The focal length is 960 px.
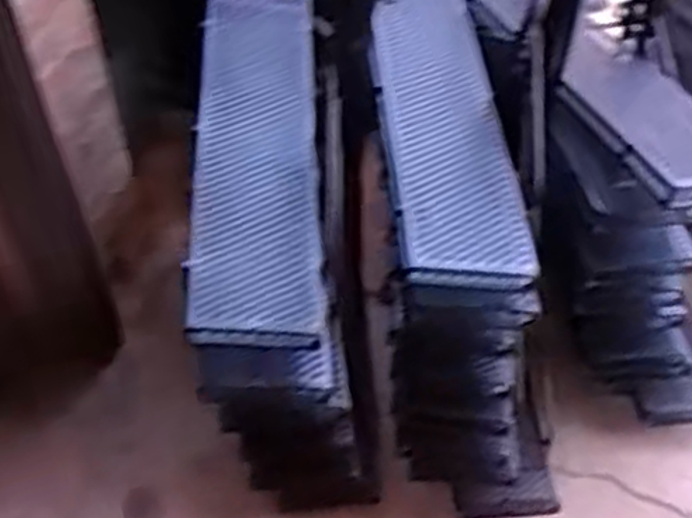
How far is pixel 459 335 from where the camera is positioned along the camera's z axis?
1179mm

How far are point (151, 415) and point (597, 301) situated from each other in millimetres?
676

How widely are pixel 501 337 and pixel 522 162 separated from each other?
0.817 feet

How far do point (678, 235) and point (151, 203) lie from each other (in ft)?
3.416

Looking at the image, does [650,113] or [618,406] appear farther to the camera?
[618,406]

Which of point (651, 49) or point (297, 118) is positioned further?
point (651, 49)

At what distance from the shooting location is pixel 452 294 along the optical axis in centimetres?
108.3

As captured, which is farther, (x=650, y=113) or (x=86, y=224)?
(x=86, y=224)

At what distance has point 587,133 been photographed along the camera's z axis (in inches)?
47.41

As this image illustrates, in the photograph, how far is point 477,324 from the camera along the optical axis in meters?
1.158

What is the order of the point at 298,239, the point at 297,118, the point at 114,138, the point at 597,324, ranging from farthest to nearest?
the point at 114,138 → the point at 597,324 → the point at 297,118 → the point at 298,239

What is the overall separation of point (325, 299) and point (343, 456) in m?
0.258

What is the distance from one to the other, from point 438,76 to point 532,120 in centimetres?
19.8

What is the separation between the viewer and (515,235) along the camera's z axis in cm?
111.0

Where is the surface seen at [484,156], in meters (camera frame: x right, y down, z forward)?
(0.184, -0.136, 1.289)

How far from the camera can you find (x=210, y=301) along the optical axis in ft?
3.375

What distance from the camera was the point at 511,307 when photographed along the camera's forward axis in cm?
112.8

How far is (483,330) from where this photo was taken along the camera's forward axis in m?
1.163

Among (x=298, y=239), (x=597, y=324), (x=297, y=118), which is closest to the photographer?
(x=298, y=239)

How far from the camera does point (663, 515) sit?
1.418m

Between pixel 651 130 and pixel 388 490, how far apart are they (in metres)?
0.609

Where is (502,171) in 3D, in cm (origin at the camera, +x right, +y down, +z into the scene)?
(20.7, -11.6, 128.1)

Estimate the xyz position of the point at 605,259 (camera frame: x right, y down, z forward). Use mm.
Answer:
(336, 1, 1263)
